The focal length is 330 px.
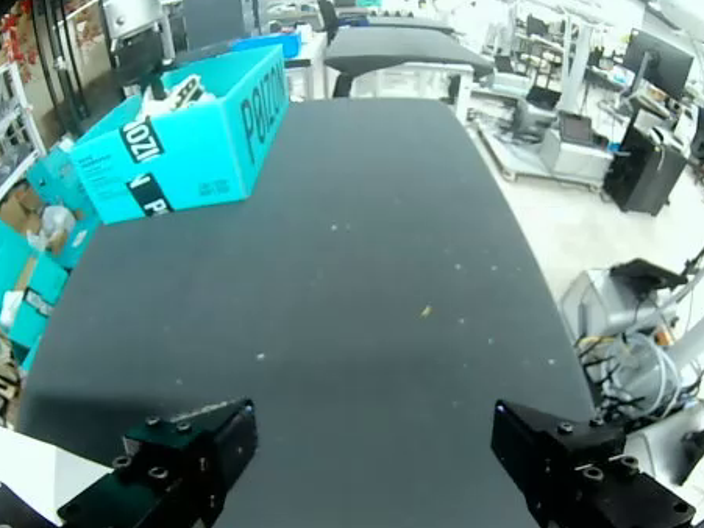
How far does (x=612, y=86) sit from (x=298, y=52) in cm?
204.0

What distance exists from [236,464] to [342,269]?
0.924 ft

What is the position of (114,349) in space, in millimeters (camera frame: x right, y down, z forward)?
(-274, 89, 297)

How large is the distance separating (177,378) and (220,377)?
0.162 feet

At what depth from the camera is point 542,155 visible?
176.7 cm

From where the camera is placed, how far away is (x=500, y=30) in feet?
9.41

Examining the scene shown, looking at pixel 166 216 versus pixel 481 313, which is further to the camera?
pixel 166 216

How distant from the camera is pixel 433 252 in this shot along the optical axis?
0.37 metres

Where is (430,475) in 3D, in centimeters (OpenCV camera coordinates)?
(5.8, 16.2, 21.1)

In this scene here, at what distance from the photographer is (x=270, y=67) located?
1.736 feet

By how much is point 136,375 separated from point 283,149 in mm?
433

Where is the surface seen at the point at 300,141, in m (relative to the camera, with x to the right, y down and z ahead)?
(-0.096, -0.225, 0.573)

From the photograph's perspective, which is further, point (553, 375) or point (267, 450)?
point (553, 375)

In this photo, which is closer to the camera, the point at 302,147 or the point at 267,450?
the point at 267,450

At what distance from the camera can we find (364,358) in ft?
0.94

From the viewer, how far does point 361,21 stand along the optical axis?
223.5 cm

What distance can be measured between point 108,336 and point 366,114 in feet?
2.02

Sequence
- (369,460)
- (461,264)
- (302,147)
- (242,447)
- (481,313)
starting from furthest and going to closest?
(302,147) > (461,264) > (481,313) > (369,460) > (242,447)

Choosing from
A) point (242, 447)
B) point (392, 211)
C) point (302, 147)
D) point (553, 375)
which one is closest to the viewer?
point (242, 447)

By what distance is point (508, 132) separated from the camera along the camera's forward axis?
2.06 meters

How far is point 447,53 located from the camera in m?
1.20

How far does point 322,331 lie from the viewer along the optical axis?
0.31 meters

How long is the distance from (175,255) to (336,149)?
1.033 feet
